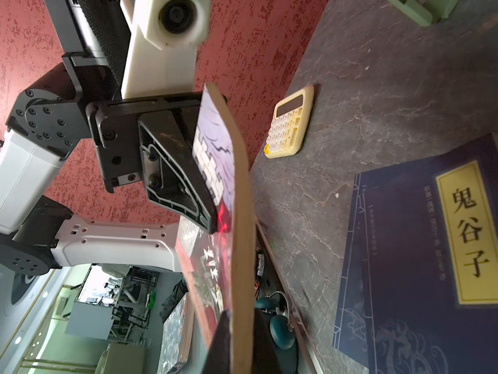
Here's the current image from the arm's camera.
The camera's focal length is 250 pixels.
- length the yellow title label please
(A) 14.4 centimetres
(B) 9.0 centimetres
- B
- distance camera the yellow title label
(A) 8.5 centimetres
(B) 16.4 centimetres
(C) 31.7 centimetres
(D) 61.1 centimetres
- B
